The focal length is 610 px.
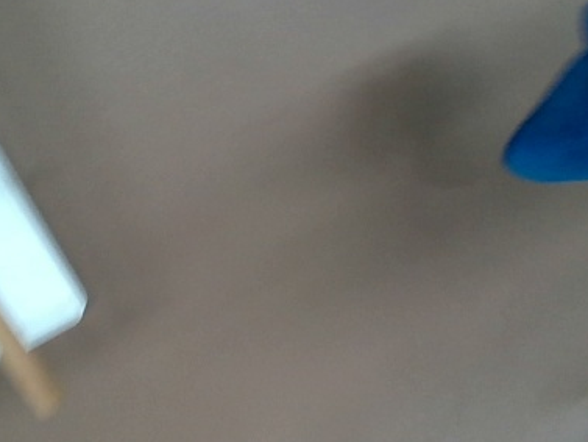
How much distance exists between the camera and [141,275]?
0.432 metres

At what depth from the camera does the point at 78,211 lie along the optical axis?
0.405 m

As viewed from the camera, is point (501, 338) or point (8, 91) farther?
point (501, 338)

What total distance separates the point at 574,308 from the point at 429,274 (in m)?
0.193

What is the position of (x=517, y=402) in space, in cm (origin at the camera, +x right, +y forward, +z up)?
(23.0, 61.8, -18.7)

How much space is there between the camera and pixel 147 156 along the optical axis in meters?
0.414

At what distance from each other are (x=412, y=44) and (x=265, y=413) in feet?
1.051

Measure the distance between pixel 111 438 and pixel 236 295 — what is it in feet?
0.471

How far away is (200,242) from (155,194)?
4.9 cm

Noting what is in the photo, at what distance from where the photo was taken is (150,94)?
1.328 ft

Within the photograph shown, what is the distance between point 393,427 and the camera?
562 millimetres

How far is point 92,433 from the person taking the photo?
0.447 m

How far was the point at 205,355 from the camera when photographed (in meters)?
0.468

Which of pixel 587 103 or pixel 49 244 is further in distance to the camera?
pixel 49 244

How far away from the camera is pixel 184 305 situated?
0.451m

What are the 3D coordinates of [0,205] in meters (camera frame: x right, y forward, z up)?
(-0.187, 0.383, 0.010)

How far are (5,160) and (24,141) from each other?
17 millimetres

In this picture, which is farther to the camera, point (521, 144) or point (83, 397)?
point (83, 397)

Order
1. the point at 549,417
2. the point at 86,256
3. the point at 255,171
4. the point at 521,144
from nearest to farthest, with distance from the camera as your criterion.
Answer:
the point at 521,144 < the point at 86,256 < the point at 255,171 < the point at 549,417

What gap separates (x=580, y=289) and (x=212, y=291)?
1.269ft

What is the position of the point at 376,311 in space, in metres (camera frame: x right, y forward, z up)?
(0.071, 0.521, -0.078)

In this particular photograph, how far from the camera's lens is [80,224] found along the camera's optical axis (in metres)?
0.407

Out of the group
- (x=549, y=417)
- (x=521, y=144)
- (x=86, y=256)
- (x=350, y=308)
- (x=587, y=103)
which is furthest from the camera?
(x=549, y=417)
